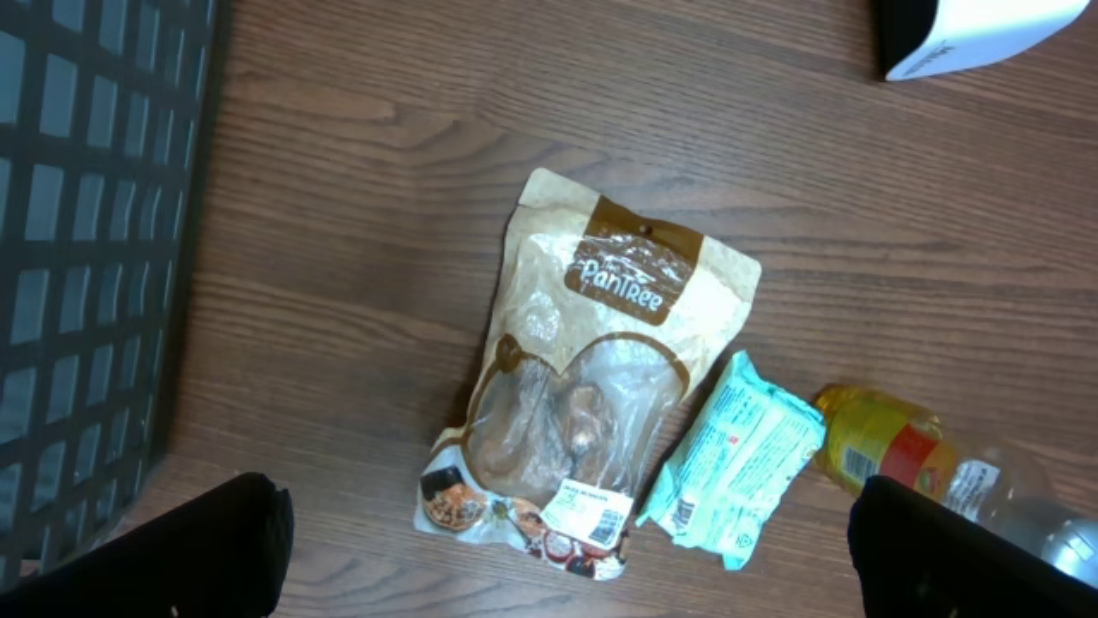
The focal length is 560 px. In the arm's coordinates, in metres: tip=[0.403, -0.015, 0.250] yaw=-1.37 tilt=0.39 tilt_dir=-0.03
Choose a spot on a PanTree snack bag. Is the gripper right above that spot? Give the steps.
PanTree snack bag: pixel (627, 292)
Going straight down, the gripper lands at: (515, 338)
Error right in the image ≈ 0.066 m
Error up in the image ≈ 0.025 m
Image right, in the arm's axes = (cos(yaw), sin(yaw)) = (cos(-1.37), sin(-1.37)) = (0.199, -0.980)
Image up, in the arm's axes = (-sin(yaw), cos(yaw)) = (0.980, 0.199)
Move = error right * image right + error up * image up = 0.066 * (0.199, -0.980) + 0.025 * (0.980, 0.199) = (0.038, -0.060) m
Target = tip + move = (0.403, -0.015) + (0.038, -0.060) = (0.441, -0.075) m
Distance to move = sqrt(0.038^2 + (-0.060)^2) = 0.071 m
Lined up (within 0.02 m)? 0.071 >= 0.02, so no
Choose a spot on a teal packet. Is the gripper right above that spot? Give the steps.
Teal packet: pixel (752, 440)
Going straight down, the gripper lands at: (515, 338)
Error right in the image ≈ 0.142 m
Error up in the image ≈ -0.063 m
Image right, in the arm's axes = (cos(yaw), sin(yaw)) = (cos(-1.37), sin(-1.37)) = (0.199, -0.980)
Image up, in the arm's axes = (-sin(yaw), cos(yaw)) = (0.980, 0.199)
Move = error right * image right + error up * image up = 0.142 * (0.199, -0.980) + (-0.063) * (0.980, 0.199) = (-0.033, -0.152) m
Target = tip + move = (0.403, -0.015) + (-0.033, -0.152) = (0.370, -0.167) m
Distance to move = sqrt((-0.033)^2 + (-0.152)^2) = 0.156 m
Lined up (within 0.02 m)? 0.156 >= 0.02, so no
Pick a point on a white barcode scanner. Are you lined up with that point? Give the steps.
White barcode scanner: pixel (944, 35)
Going straight down, the gripper lands at: (515, 338)
Error right in the image ≈ 0.226 m
Error up in the image ≈ 0.165 m
Image right, in the arm's axes = (cos(yaw), sin(yaw)) = (cos(-1.37), sin(-1.37)) = (0.199, -0.980)
Image up, in the arm's axes = (-sin(yaw), cos(yaw)) = (0.980, 0.199)
Move = error right * image right + error up * image up = 0.226 * (0.199, -0.980) + 0.165 * (0.980, 0.199) = (0.207, -0.189) m
Target = tip + move = (0.403, -0.015) + (0.207, -0.189) = (0.610, -0.204) m
Distance to move = sqrt(0.207^2 + (-0.189)^2) = 0.280 m
Lined up (within 0.02 m)? 0.280 >= 0.02, so no
